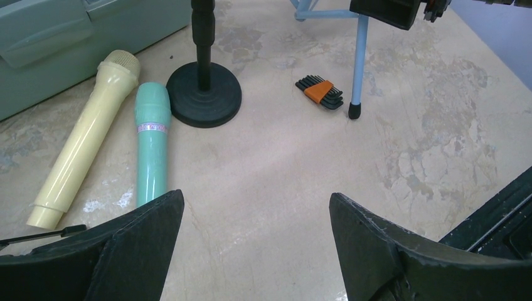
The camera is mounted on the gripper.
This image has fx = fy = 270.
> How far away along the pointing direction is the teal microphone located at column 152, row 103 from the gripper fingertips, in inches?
7.4 inches.
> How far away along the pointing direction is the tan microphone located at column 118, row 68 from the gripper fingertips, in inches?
8.9 inches.
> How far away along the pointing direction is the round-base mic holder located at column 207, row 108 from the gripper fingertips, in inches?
8.6 inches.
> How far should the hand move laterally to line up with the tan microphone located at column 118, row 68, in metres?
0.185 metres to the left.
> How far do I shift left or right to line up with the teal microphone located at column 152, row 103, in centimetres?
13.9 centimetres to the left.
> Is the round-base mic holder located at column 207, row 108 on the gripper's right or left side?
Left.
